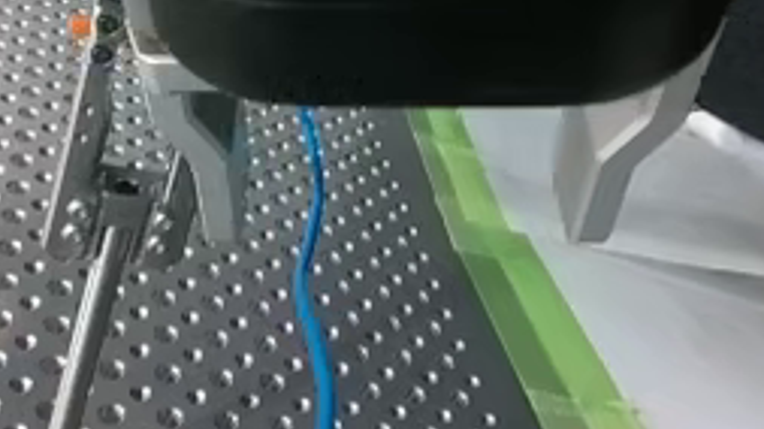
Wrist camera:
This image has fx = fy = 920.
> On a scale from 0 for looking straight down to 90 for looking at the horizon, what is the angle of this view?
58°
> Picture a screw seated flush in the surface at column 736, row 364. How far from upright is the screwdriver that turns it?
1°
